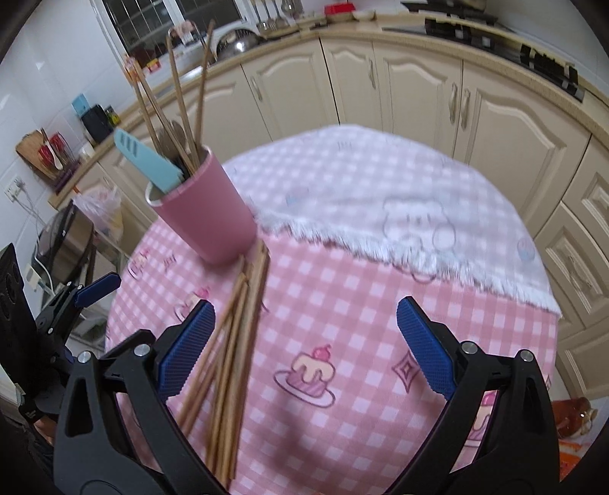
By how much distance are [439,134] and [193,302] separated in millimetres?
863

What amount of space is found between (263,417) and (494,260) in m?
0.253

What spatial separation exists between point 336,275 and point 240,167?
245mm

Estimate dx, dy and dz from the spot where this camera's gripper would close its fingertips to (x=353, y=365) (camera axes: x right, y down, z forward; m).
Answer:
(0.036, 0.068, 0.035)

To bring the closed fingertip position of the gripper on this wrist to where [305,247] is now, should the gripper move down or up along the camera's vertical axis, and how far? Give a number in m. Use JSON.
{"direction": "up", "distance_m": 0.023}

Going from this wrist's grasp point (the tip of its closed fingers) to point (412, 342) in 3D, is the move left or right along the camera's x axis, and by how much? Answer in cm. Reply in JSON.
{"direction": "right", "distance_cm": 4.8}

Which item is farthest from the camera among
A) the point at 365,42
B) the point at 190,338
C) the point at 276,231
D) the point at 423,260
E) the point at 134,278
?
the point at 365,42

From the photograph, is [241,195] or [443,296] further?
[241,195]

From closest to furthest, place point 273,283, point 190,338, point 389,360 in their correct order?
point 190,338 → point 389,360 → point 273,283

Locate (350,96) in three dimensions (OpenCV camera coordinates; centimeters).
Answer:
(22.5, -70.7, 105.2)

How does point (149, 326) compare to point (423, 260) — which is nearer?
point (423, 260)

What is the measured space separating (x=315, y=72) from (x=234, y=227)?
1.181 meters

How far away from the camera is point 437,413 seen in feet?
0.391

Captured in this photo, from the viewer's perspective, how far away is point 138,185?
1.001 m

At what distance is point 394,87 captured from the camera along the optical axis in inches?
29.23

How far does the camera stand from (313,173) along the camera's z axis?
30.2 cm

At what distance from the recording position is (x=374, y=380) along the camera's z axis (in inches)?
6.00

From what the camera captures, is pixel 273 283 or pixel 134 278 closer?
pixel 273 283

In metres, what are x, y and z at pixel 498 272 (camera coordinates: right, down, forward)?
(0.179, 0.036, 0.164)

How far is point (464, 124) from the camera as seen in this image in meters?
0.550

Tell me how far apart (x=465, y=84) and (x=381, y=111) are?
0.496 metres

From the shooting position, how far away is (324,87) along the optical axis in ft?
3.690

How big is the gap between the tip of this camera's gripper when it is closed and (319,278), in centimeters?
8.8

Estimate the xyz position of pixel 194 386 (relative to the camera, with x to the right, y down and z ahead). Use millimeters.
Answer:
(-109, 148, 174)

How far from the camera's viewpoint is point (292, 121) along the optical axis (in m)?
1.206

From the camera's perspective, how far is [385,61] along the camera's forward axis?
0.678 meters

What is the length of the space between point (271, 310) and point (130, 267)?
0.891ft
